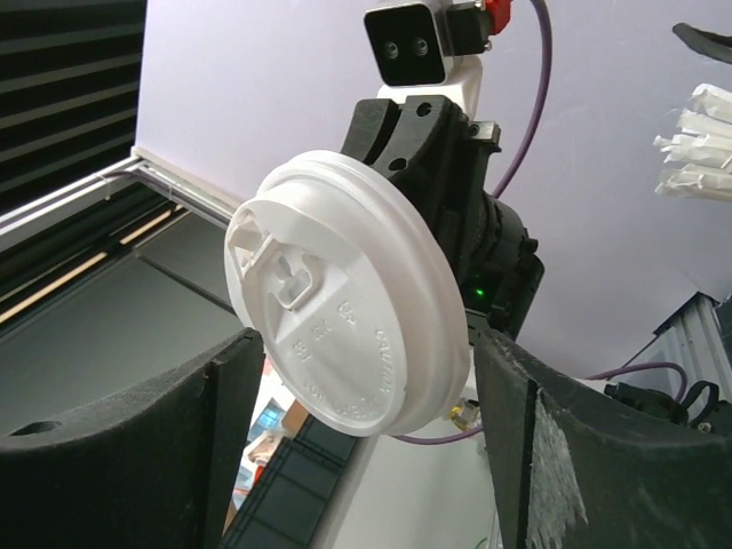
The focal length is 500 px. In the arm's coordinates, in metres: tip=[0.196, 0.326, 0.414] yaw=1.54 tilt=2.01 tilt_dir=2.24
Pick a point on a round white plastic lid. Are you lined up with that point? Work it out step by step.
Round white plastic lid: at (337, 269)
Going straight down, the gripper lands at: (364, 338)
Error right in the picture: about 0.013 m (measured in the arm's xy plane; from this camera angle, the point appears left of the landing spot)
Error up in the picture: about -0.021 m (measured in the arm's xy plane; from this camera angle, the point appears above the landing spot)
Picture right, in the arm's axes = (cos(yaw), sin(yaw)) = (cos(1.54), sin(1.54)) = (0.031, 1.000)
Picture up, in the arm's axes = (-sin(yaw), cos(yaw)) = (-1.000, 0.031)
Move = error right * picture right + error up * picture up = 0.013 * (0.031, 1.000) + (-0.021) * (-1.000, 0.031) = (0.021, 0.012) m
Goal = tip + move = (0.196, 0.326) + (0.021, 0.012) = (0.217, 0.338) m
Distance to move = sqrt(0.021^2 + 0.012^2) = 0.024 m
Lined up (within 0.02 m)? 0.024 >= 0.02, so no
